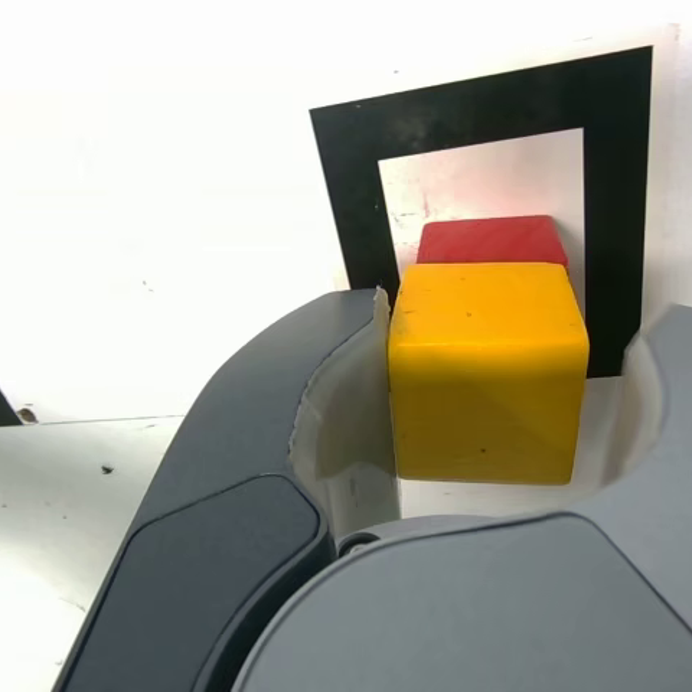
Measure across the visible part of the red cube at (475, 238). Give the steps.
True size ≈ 4.2 cm
Endpoints: (421, 236), (562, 243)
Size in the image = √((562 - 421)² + (243 - 236)²) = 141 px
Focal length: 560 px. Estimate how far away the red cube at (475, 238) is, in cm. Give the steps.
Depth = focal length · true size / size in the image = 560 · 4.2 / 141 = 16.7 cm
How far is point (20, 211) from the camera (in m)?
0.202
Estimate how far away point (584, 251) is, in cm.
18.1
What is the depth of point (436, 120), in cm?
16.7
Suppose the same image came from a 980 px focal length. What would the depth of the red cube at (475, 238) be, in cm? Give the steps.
Depth = focal length · true size / size in the image = 980 · 4.2 / 141 = 29.2 cm
